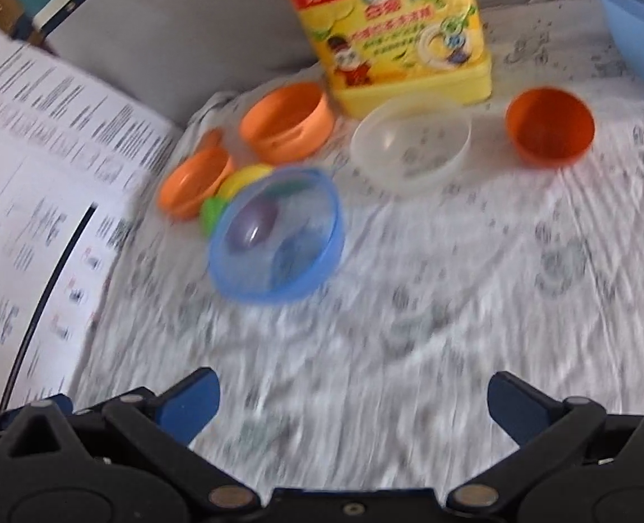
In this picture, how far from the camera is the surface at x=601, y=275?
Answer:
About 8.4 in.
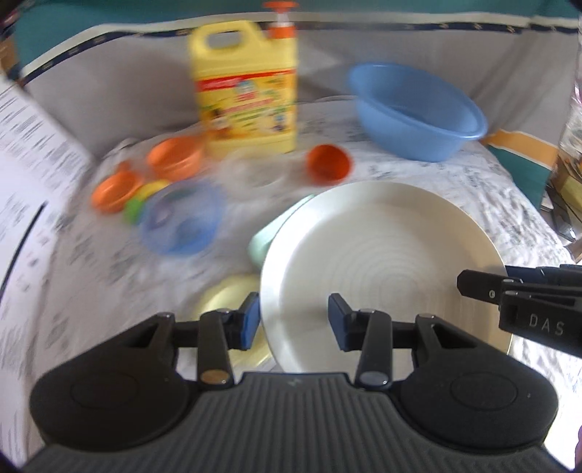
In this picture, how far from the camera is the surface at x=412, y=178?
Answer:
About 15.8 in.
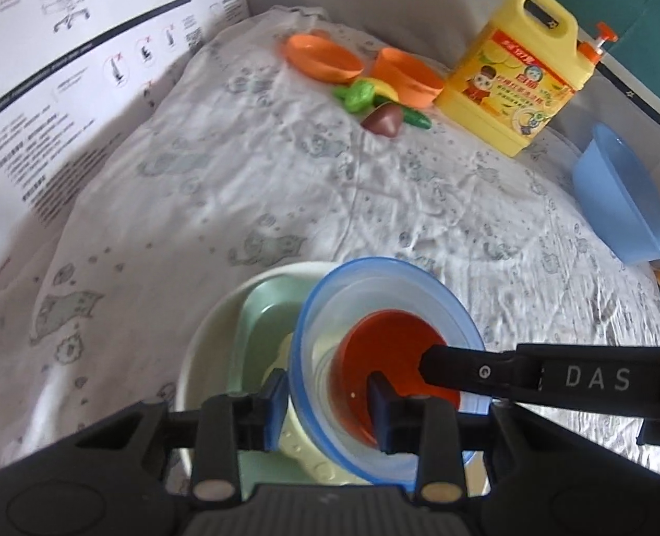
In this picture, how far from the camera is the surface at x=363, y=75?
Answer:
About 17.2 in.
